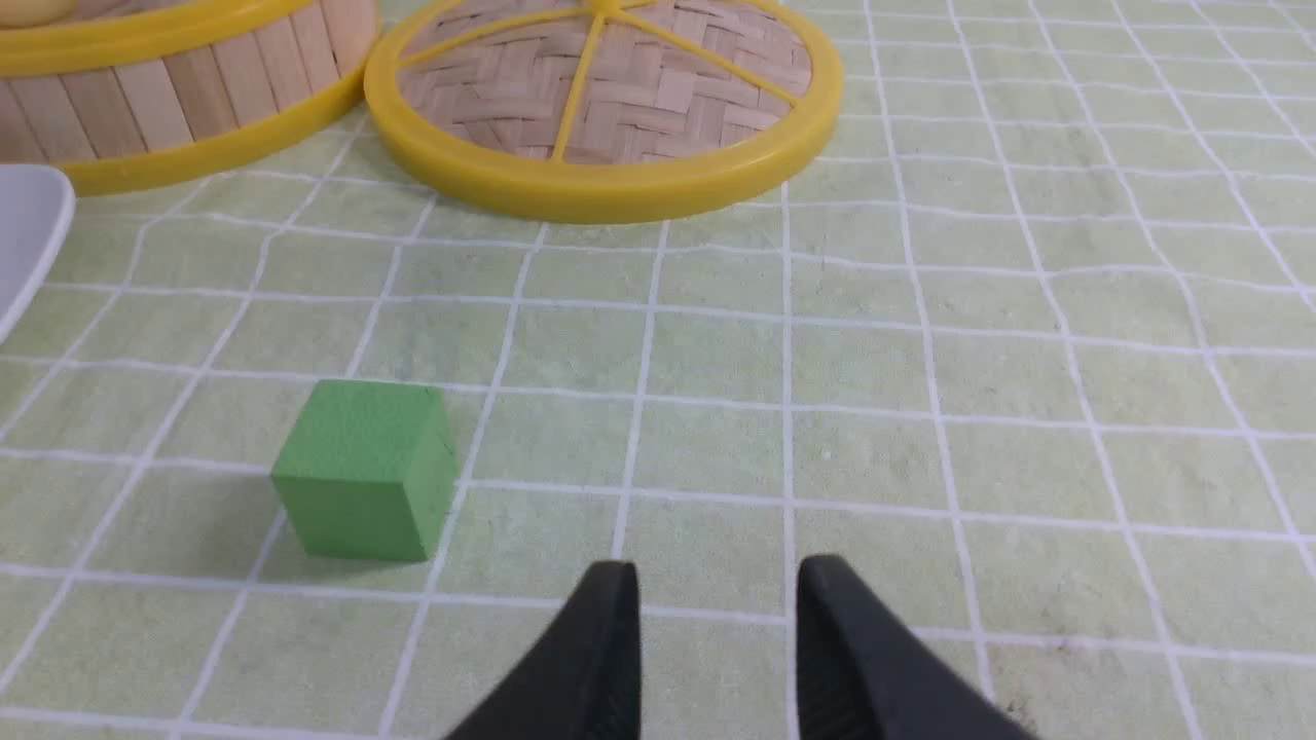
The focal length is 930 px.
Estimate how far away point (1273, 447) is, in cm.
29.2
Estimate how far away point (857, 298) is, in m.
0.339
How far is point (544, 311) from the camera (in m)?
0.331
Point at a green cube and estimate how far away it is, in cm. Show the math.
Position in the image: (365, 469)
Opposite edges: (274, 463), (458, 477)
Span in the image = √((458 - 274)² + (477 - 463)²) = 185 px
True span ≈ 5.1 cm
Depth = focal length · true span / span in the image = 930 · 5.1 / 185 = 25.6 cm
